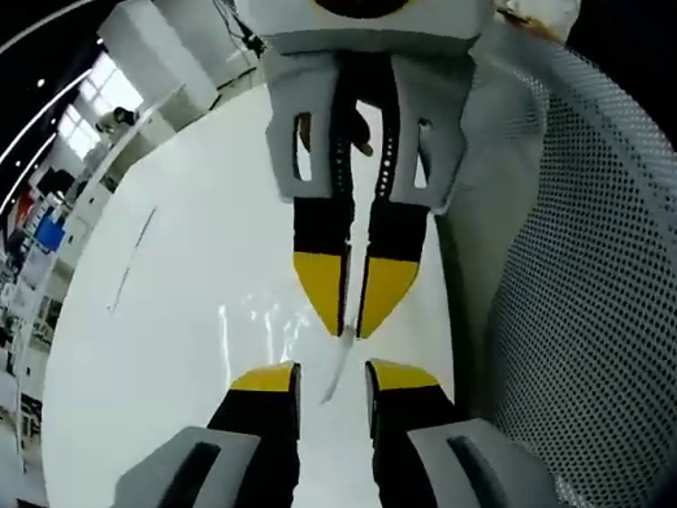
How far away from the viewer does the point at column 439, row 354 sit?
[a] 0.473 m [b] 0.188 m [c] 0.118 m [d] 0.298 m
[b]
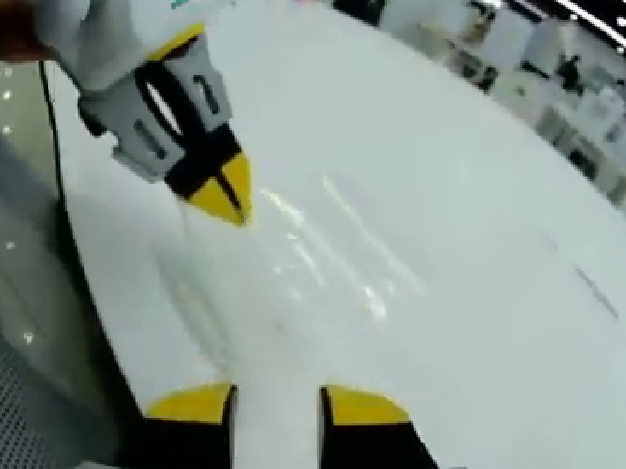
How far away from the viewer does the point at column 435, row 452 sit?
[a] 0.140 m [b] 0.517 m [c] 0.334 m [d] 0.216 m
[d]
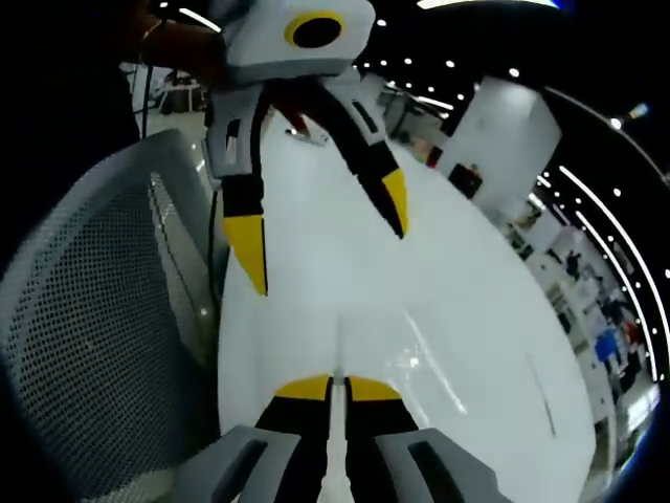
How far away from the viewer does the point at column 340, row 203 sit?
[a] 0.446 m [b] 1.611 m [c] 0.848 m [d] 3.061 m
[a]
